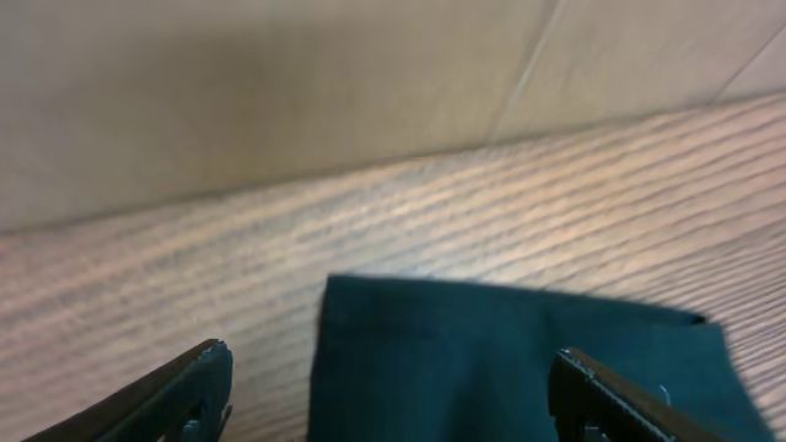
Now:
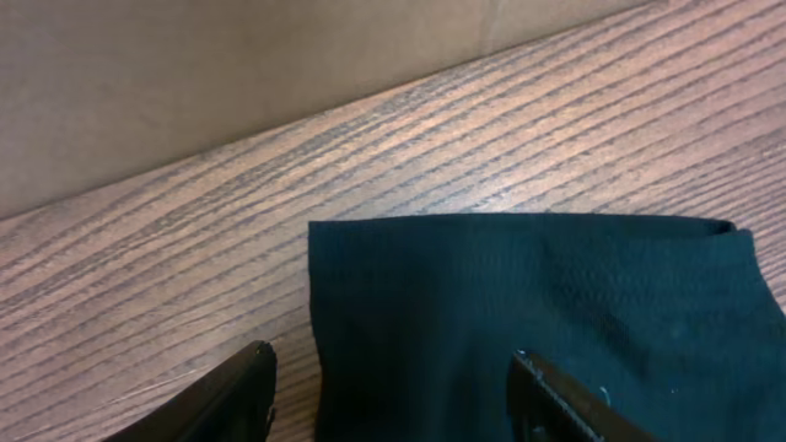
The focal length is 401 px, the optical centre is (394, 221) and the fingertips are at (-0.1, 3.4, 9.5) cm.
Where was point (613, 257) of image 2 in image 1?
[606, 335]
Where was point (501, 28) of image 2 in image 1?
[507, 124]
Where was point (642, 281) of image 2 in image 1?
[632, 359]
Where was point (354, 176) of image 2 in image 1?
[366, 236]
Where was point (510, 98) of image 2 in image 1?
[511, 184]
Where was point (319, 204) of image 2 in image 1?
[330, 258]
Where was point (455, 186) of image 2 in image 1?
[460, 255]
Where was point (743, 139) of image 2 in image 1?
[709, 243]
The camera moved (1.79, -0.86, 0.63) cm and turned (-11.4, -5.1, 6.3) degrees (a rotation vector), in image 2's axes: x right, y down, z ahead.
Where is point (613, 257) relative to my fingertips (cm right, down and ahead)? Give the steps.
In image 1: (606, 335)
Lens distortion: small
Corrected for the turn = (606, 335) rotated by (11.4, 5.1, -6.3) degrees = (654, 230)
Shift in x = 654 - 613 = 41 px
Pixels from centre = 654 - 394 = 260 px
Depth = (focal length · move right - pixels from centre · move ahead) / shift = (401 · 1.79 - 260 · 0.63) / 41 = (717.79 - 163.8) / 41 = 553.99 / 41 = 13.5 cm
Right of the camera = (x - centre x) · depth / focal length = (613 - 394) · 13.5 / 401 = 7.4 cm
Down from the camera = (y - centre y) · depth / focal length = (257 - 221) · 13.5 / 401 = 1.2 cm
From the fingertips = (right, down, depth) - fingertips = (7.4, 1.2, 13.5) - (-0.1, 3.4, 9.5) = (7.5, -2.2, 4.0) cm
Between the fingers? no
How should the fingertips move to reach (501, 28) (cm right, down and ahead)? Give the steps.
In image 1: (507, 124)
Lens distortion: small
Corrected for the turn = (507, 124) rotated by (11.4, 5.1, -6.3) degrees = (540, 14)
Shift in x = 540 - 501 = 39 px
Pixels from centre = 540 - 394 = 146 px
Depth = (focal length · move right - pixels from centre · move ahead) / shift = (401 · 1.79 - 146 · 0.63) / 39 = (717.79 - 91.98) / 39 = 625.81 / 39 = 16.0 cm
Right of the camera = (x - centre x) · depth / focal length = (501 - 394) · 16.0 / 401 = 4.3 cm
Down from the camera = (y - centre y) · depth / focal length = (28 - 221) · 16.0 / 401 = -7.7 cm
From the fingertips = (right, down, depth) - fingertips = (4.3, -7.7, 16.0) - (-0.1, 3.4, 9.5) = (4.4, -11.1, 6.5) cm
Between the fingers? no
